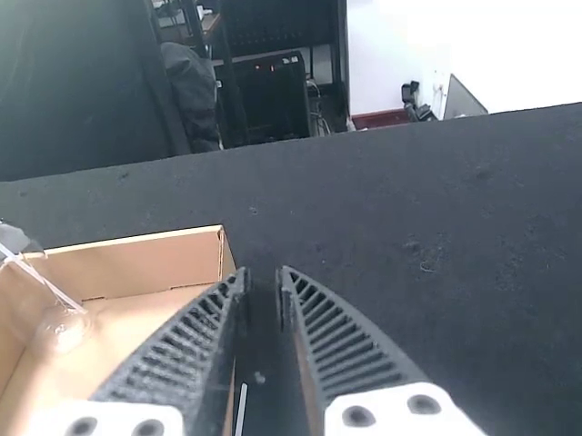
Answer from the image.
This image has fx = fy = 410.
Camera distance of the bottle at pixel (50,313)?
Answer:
27.8 cm
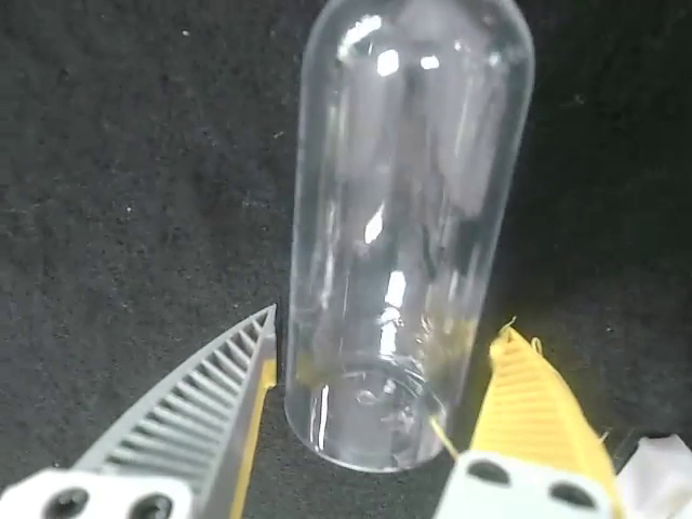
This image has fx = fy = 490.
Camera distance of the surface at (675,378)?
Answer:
13.4 cm
